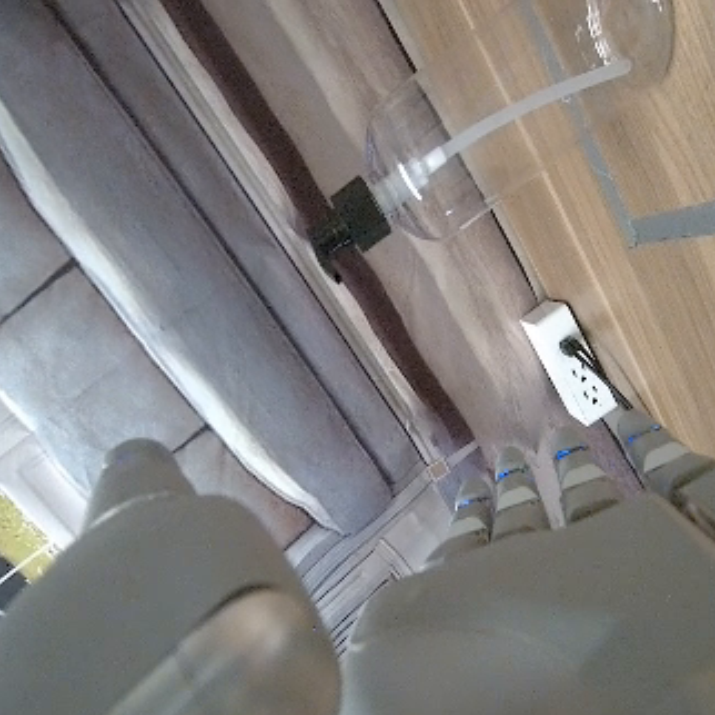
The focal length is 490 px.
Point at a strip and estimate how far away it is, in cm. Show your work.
Position in the image: (571, 367)
Edges: (538, 304), (600, 416)
Size in the image = sqrt((600 - 538)^2 + (416 - 304)^2) = 128 px
True size ≈ 14.8 cm
Distance from the camera = focal length * true size / size in the image = 490 * 14.8 / 128 = 56.7 cm
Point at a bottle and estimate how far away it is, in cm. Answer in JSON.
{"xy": [458, 160], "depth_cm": 23.8}
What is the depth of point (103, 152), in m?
0.47
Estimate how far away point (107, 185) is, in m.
0.47
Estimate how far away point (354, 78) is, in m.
0.54
